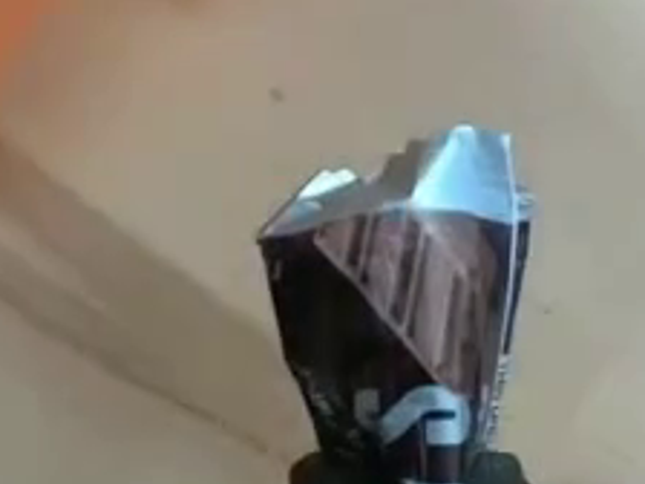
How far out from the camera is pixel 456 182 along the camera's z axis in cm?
9.6

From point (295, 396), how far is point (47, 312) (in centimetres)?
4.2

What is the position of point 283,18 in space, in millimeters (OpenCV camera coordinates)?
(-6, -34, 151)

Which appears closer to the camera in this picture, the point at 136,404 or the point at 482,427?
the point at 482,427

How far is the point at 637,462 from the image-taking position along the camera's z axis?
153 mm

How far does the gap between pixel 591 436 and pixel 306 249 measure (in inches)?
3.19

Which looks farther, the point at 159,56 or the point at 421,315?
the point at 159,56

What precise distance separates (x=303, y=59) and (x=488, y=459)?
0.252 feet

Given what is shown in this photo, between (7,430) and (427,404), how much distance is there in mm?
86

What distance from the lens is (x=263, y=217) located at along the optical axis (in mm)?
151

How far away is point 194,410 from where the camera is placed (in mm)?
151

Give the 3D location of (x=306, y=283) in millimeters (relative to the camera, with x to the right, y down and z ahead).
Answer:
(-1, 4, 96)

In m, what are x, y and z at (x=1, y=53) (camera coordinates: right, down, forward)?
(-0.049, -0.029, 0.149)

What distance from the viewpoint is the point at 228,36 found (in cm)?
15.1

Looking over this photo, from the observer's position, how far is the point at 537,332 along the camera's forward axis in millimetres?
153

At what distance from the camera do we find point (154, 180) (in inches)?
5.94

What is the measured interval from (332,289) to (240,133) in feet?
0.20

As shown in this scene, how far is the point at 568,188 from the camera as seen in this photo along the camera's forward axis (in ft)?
0.50

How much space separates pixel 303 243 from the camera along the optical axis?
0.10 m

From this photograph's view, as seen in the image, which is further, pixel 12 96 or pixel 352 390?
pixel 12 96
